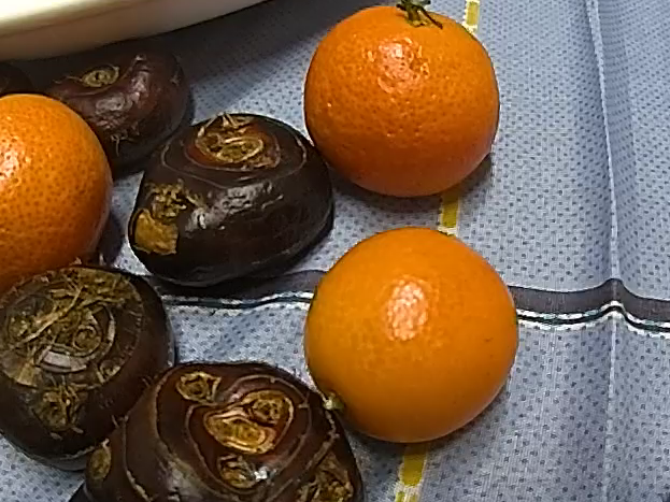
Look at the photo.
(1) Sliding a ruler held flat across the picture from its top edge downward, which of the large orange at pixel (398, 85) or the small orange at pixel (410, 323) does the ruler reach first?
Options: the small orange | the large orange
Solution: the large orange
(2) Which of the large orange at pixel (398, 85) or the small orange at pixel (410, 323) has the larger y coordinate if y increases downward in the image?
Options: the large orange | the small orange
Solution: the small orange
